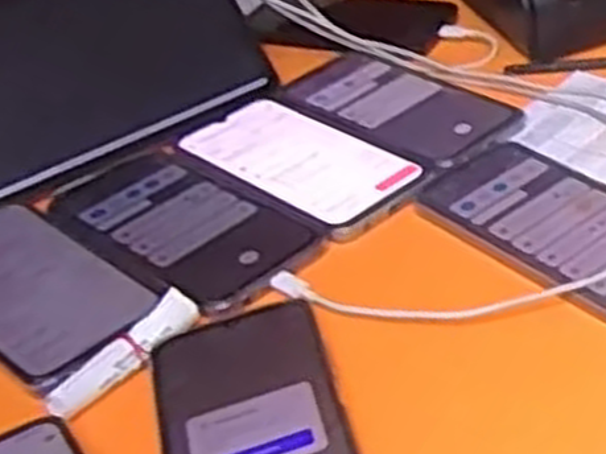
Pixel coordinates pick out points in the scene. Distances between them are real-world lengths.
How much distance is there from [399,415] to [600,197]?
6.92 inches

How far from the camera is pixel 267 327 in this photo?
0.539 m

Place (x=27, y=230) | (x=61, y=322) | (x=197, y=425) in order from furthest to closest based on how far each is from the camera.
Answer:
1. (x=27, y=230)
2. (x=61, y=322)
3. (x=197, y=425)

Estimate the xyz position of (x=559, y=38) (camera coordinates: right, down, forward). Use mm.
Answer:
(183, -137, 735)

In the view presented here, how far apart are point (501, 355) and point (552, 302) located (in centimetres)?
3.7

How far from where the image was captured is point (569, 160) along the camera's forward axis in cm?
62.8

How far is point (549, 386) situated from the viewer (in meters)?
0.486

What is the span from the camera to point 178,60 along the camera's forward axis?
839 millimetres

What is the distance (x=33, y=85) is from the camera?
30.82 inches

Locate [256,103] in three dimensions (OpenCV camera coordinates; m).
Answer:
(-0.028, -0.083, 0.731)

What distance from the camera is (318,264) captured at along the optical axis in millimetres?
591

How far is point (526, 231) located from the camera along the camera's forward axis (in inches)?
21.89

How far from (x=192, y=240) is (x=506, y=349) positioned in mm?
206

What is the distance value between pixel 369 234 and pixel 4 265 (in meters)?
0.199

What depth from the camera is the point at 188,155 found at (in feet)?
2.310

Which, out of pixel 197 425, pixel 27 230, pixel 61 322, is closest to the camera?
pixel 197 425

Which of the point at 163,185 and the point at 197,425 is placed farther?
the point at 163,185

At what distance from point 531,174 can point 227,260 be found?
17.7 cm

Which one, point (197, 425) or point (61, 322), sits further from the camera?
point (61, 322)

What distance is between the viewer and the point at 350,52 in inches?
29.96

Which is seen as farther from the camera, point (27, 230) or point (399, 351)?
point (27, 230)

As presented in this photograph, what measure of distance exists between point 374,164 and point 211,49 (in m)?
0.248

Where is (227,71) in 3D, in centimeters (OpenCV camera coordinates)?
(-5.4, -12.1, 85.2)
